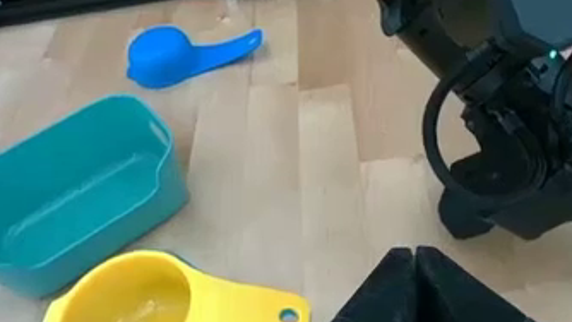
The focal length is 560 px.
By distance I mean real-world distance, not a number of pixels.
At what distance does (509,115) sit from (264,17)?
0.39m

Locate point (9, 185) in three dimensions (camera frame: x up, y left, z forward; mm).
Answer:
(-19, 205, 443)

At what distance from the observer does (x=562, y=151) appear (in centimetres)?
24.8

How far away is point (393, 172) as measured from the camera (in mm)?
424

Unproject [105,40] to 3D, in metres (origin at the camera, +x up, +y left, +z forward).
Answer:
(0.133, 0.197, 0.646)

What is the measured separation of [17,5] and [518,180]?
0.65m

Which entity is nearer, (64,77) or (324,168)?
(324,168)

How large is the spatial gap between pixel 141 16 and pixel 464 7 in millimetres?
498

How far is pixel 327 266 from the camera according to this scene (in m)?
0.38

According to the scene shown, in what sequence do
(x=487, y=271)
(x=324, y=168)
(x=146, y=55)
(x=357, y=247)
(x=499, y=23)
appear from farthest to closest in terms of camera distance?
(x=146, y=55)
(x=324, y=168)
(x=357, y=247)
(x=487, y=271)
(x=499, y=23)

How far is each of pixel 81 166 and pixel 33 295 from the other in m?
0.11

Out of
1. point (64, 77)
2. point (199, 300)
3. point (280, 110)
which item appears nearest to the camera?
point (199, 300)

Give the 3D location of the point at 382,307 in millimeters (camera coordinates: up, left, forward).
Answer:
(-21, -14, 76)

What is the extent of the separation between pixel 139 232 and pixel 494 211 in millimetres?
258

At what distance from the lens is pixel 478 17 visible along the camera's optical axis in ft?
0.79

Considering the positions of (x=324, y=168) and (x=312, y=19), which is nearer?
(x=324, y=168)

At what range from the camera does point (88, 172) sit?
18.62 inches

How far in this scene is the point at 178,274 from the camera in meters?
0.34

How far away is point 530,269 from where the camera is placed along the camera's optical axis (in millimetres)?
340

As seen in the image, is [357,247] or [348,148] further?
[348,148]

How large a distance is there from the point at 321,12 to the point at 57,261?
0.36 metres

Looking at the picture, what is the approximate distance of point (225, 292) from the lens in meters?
0.32

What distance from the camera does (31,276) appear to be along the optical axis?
384 millimetres
